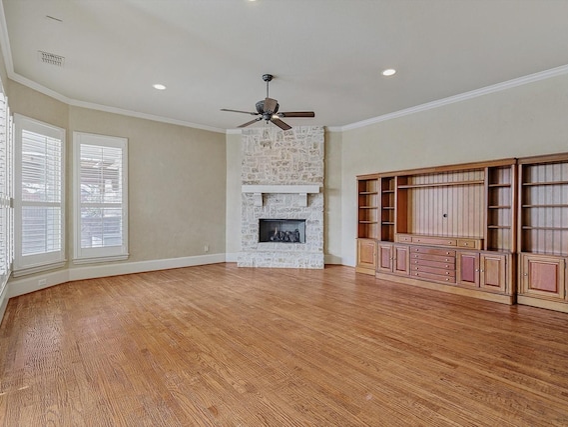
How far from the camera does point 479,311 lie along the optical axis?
13.4 feet

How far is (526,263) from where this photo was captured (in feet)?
14.3

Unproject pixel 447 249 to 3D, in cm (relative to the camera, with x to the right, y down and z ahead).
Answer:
(269, 59, 510)

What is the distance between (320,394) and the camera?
7.25 feet

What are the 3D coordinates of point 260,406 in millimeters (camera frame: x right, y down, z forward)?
(-163, 1297, 2070)

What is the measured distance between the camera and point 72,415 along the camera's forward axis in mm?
1955

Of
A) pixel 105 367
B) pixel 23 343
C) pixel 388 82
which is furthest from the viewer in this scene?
pixel 388 82

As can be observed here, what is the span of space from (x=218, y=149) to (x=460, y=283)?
5808 millimetres

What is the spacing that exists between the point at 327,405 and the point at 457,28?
3.84 meters

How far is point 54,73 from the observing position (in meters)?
4.43

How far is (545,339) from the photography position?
319cm

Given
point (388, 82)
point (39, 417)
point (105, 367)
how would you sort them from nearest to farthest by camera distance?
point (39, 417) < point (105, 367) < point (388, 82)

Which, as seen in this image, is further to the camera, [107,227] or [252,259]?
[252,259]

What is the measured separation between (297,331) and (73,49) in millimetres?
4323

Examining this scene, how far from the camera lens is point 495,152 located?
4.94m

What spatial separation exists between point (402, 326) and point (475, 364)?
905mm

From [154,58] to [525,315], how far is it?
5.79 m

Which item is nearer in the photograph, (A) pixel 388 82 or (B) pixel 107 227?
(A) pixel 388 82

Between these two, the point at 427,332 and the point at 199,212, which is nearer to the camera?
the point at 427,332

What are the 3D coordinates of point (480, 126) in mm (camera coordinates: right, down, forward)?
(3218, -1423, 5093)

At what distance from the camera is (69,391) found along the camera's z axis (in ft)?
7.27

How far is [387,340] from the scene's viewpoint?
10.3 feet

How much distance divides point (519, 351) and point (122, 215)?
641cm
